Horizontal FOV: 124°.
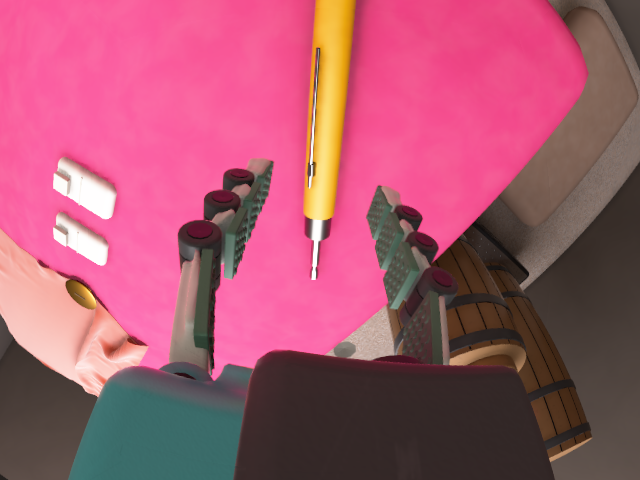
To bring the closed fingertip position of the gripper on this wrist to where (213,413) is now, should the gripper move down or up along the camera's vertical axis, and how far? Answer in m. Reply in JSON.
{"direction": "down", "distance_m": 0.043}

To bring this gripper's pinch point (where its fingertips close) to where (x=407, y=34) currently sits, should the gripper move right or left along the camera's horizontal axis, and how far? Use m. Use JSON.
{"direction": "right", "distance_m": 0.085}

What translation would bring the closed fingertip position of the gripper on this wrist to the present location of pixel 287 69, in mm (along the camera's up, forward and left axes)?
(150, 108, 33)

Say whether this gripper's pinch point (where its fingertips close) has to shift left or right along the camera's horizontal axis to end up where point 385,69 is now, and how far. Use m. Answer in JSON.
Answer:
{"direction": "right", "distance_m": 0.064}

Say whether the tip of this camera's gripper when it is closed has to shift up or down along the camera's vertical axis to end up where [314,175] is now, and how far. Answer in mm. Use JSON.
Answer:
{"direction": "up", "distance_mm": 47}

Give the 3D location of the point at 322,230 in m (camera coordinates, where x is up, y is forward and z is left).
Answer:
(0.011, 0.338, -0.003)

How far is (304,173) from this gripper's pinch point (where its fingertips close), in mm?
184

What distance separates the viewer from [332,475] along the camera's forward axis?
0.016 meters

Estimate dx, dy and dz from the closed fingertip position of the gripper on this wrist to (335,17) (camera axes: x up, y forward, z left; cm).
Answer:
(17.0, 5.1, -1.2)

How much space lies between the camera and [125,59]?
0.774 feet

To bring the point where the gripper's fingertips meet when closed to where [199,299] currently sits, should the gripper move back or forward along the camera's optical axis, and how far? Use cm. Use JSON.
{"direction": "back", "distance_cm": 7.9}

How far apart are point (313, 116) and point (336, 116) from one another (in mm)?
22

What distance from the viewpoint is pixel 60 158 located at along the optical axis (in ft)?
0.978

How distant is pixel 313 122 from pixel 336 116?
22 mm

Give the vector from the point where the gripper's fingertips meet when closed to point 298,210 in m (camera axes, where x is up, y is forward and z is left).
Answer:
(0.017, 0.201, 0.027)

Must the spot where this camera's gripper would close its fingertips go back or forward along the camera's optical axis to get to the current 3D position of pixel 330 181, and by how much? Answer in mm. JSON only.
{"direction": "forward", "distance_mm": 151}

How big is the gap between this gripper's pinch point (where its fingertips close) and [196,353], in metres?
0.101

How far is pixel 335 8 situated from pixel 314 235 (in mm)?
240

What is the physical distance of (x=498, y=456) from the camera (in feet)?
0.060

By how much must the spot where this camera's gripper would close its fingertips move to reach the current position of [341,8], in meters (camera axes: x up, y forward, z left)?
(0.177, 0.046, -0.017)
